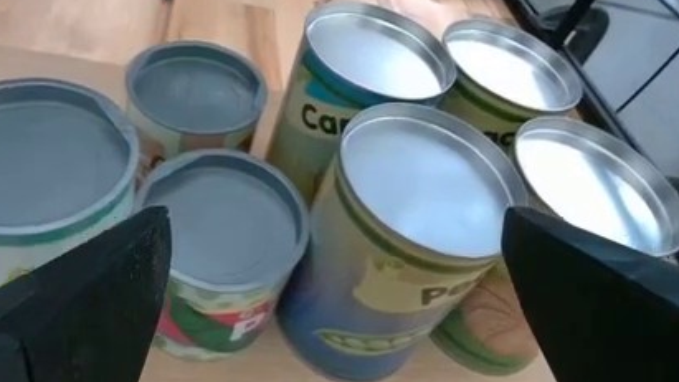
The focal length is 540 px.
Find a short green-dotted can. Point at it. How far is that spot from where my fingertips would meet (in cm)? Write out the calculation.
Where the fingertips would meet: pixel (347, 225), depth ≈ 10.9 cm
Short green-dotted can: pixel (517, 86), depth ≈ 24.1 cm
Forward = object depth − fingertip depth = 24.1 − 10.9 = 13.2 cm
Right of the fingertips ≈ 9.0 cm
Down from the fingertips ≈ -4.0 cm
Straight-line distance = √(forward² + right² + down²) = √(13.2² + 9.0² + (-4.0)²) = 16.5 cm
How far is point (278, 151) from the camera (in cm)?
26.1
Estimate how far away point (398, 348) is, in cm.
20.5
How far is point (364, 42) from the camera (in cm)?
23.6
